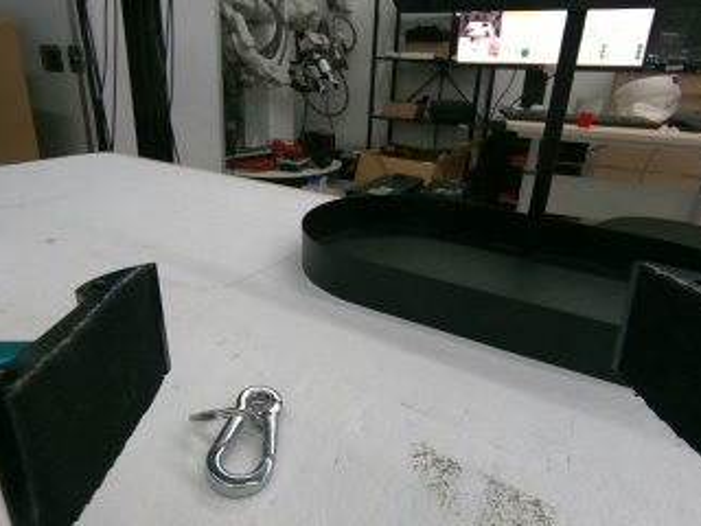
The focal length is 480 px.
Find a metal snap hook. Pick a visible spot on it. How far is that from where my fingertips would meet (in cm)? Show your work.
Where the fingertips would meet: pixel (377, 289), depth ≈ 11.2 cm
Metal snap hook: pixel (257, 408), depth ≈ 18.7 cm
Forward = object depth − fingertip depth = 18.7 − 11.2 = 7.5 cm
Right of the fingertips ≈ -4.1 cm
Down from the fingertips ≈ 5.1 cm
Distance = √(forward² + right² + down²) = √(7.5² + (-4.1)² + 5.1²) = 10.0 cm
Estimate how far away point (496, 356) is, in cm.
24.0
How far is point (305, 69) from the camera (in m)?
3.068
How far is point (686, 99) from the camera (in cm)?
162.1
